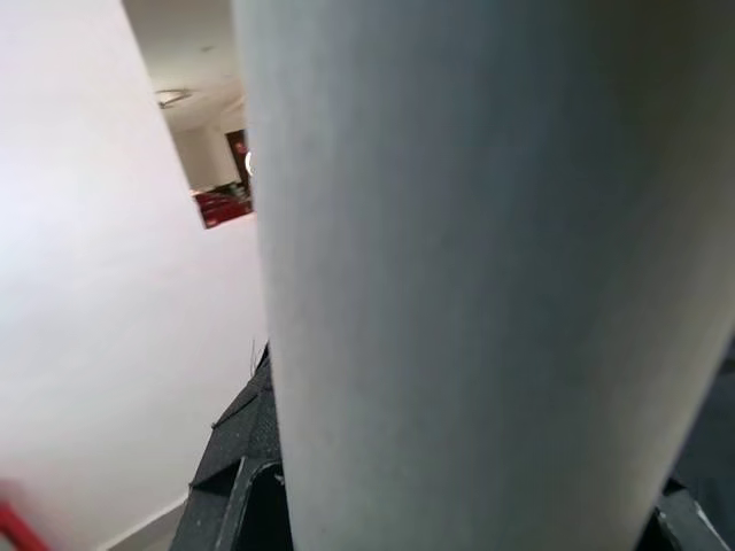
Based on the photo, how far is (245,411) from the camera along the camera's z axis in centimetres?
7.4

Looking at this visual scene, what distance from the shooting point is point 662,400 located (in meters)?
0.06

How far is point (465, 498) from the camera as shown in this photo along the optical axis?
0.199 feet

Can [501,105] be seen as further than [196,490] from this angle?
No

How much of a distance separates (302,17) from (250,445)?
5.7 cm

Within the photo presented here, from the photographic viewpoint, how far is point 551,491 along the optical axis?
0.06 m

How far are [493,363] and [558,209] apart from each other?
0.02 metres

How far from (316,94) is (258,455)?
5.1cm

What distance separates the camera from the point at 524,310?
0.05m

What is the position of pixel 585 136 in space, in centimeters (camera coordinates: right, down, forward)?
(2.0, -1.3, 4.4)

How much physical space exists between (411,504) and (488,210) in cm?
4.1

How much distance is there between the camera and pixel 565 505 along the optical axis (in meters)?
0.06

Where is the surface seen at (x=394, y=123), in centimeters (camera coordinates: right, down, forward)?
(0.3, -1.4, 4.5)

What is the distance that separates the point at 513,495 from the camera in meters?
0.06

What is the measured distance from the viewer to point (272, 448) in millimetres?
69

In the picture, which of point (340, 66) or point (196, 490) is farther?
point (196, 490)

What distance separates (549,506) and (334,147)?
53mm

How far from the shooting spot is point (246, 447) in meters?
0.07

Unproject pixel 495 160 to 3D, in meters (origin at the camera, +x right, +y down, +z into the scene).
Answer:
(0.012, -0.011, 0.045)
